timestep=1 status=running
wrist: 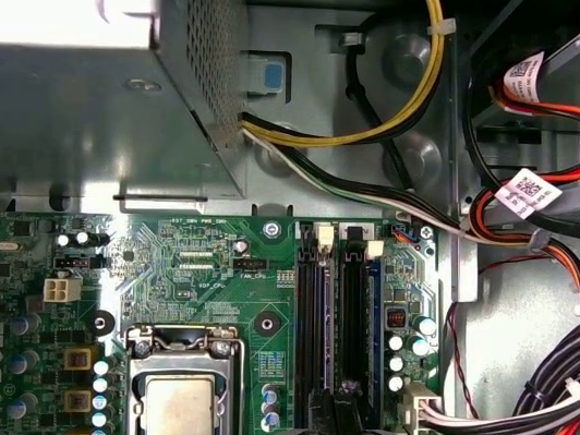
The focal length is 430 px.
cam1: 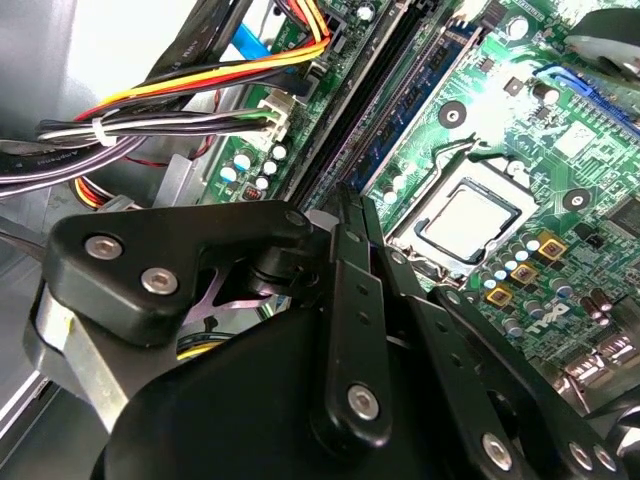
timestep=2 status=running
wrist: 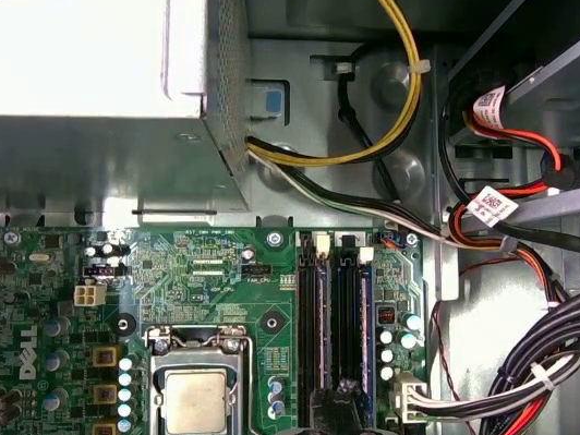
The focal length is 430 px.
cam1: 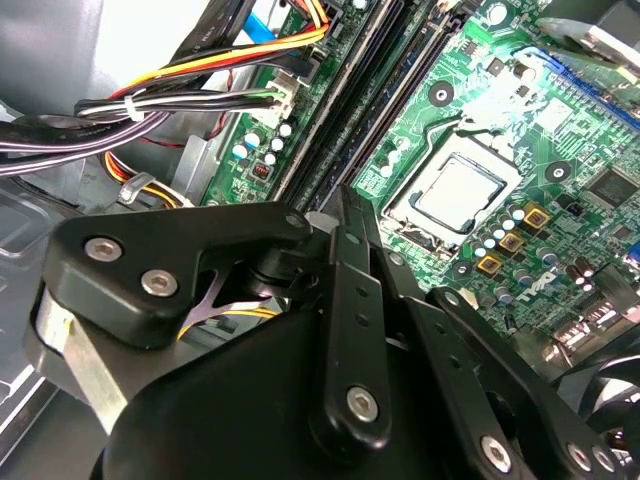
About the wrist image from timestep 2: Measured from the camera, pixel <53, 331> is 20.9 centimetres away.
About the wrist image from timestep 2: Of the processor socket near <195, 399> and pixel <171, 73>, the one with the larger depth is the processor socket near <195, 399>.
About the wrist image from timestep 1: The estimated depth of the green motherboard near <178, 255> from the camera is 20.0 centimetres.
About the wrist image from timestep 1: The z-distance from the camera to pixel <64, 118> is 9.4 centimetres.
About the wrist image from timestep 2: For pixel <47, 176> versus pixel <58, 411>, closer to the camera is pixel <47, 176>.
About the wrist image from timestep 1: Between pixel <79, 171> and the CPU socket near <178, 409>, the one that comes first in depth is pixel <79, 171>.
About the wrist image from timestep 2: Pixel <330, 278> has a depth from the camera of 21.9 centimetres.
